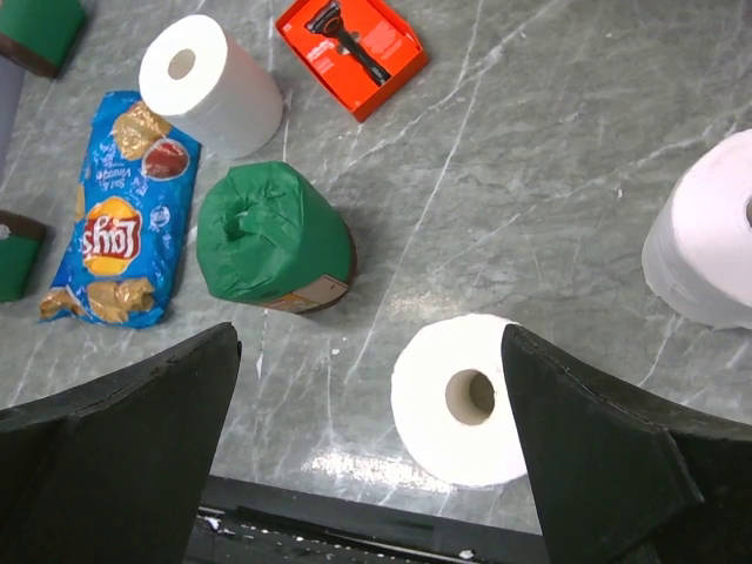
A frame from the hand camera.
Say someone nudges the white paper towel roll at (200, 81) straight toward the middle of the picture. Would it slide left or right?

Right

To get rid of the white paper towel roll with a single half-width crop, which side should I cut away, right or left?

Left

